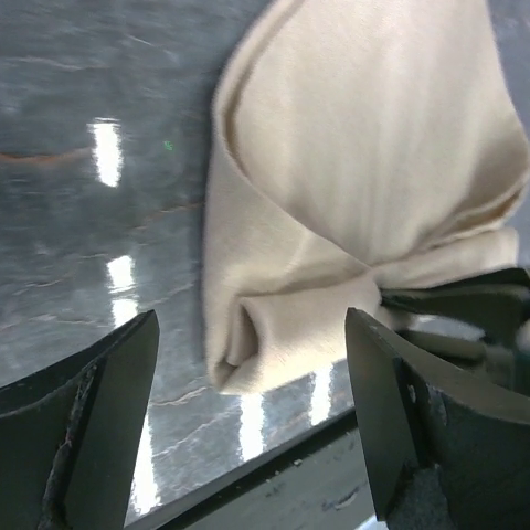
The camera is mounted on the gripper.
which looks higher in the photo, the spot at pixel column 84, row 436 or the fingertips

the fingertips

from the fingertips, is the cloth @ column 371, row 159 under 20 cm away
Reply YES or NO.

YES

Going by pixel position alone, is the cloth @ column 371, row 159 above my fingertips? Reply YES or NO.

YES

